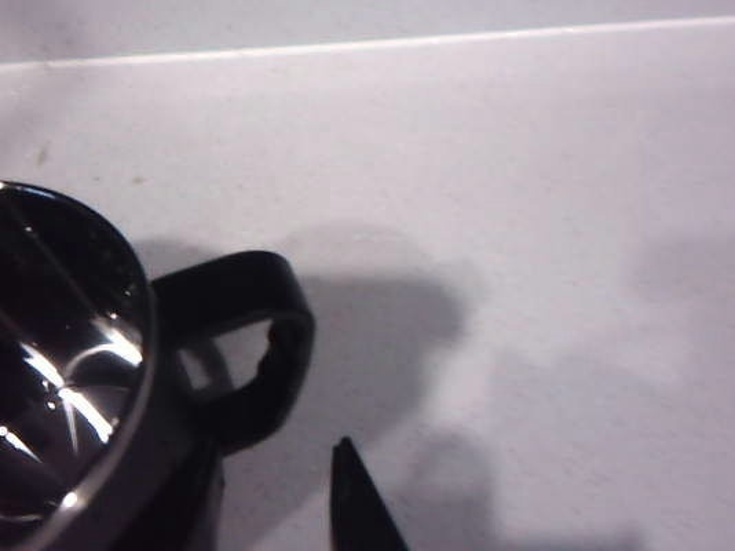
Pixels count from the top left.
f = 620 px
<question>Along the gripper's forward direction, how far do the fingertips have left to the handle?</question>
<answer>approx. 0.041 metres</answer>
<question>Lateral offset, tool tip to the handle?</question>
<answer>0.019 metres left</answer>
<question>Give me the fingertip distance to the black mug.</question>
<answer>approx. 0.120 metres</answer>
